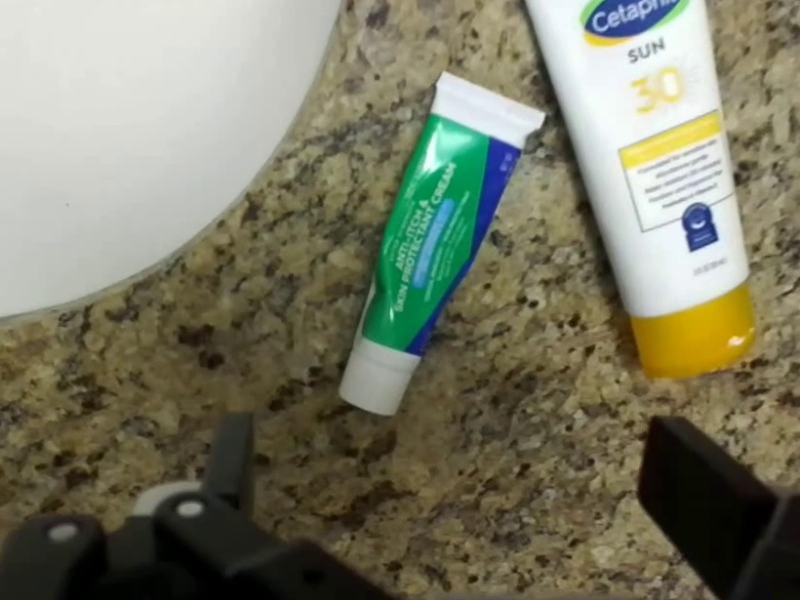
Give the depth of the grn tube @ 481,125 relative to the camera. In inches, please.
9.2 in
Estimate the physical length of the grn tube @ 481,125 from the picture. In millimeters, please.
114 mm
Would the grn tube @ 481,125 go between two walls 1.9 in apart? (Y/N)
Y
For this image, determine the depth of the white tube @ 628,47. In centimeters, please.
22.6 cm
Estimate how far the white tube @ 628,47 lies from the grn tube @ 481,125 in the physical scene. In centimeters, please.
5.1 cm
